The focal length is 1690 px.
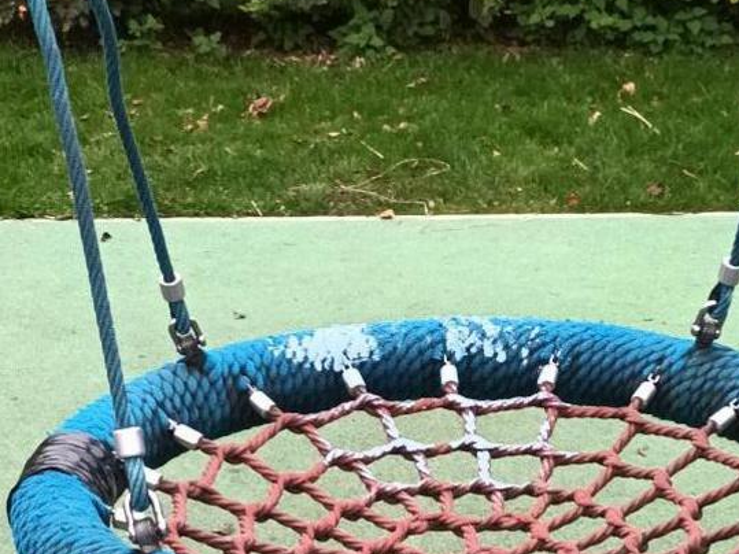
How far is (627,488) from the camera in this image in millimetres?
2919

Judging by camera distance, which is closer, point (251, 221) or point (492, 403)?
point (492, 403)

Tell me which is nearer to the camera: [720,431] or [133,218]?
[720,431]

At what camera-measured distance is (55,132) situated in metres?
5.16

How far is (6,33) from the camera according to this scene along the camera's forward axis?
6.22 metres

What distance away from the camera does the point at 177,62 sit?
19.6 ft

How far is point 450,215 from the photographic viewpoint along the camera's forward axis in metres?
4.48

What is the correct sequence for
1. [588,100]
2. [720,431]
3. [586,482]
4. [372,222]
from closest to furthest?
[720,431] → [586,482] → [372,222] → [588,100]

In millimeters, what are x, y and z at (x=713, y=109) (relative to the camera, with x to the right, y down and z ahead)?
(1098, -536, 5311)

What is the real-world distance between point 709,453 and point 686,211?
7.74 ft

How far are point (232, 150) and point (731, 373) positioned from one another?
280 centimetres

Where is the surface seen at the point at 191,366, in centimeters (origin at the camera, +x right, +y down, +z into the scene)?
(-25, 13, 240)

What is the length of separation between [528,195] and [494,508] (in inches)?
84.8

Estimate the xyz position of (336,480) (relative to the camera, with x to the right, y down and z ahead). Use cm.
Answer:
(-6, 36, 302)

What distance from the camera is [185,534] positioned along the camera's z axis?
2.01 m

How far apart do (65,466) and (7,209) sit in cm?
262

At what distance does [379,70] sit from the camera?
5861mm

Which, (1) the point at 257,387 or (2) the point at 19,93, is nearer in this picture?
(1) the point at 257,387

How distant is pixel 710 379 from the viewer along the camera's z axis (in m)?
2.35

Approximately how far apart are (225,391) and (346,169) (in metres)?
2.46

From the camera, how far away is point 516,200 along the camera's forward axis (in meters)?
4.60

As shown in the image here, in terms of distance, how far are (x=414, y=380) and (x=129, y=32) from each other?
3.89m

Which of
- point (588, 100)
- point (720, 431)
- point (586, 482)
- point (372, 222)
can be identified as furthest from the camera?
point (588, 100)
